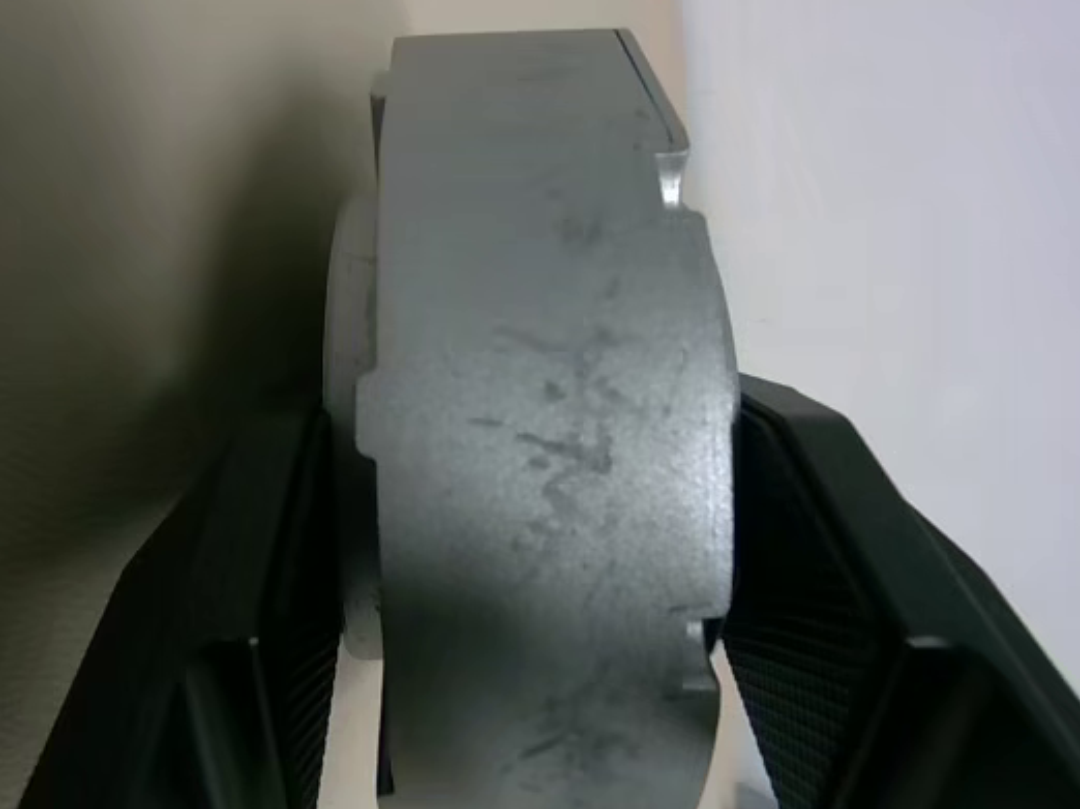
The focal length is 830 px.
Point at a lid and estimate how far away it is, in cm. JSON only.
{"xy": [543, 445], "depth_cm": 6.8}
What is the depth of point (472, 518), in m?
0.066
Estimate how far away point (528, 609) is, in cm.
6.6
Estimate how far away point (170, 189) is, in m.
0.100
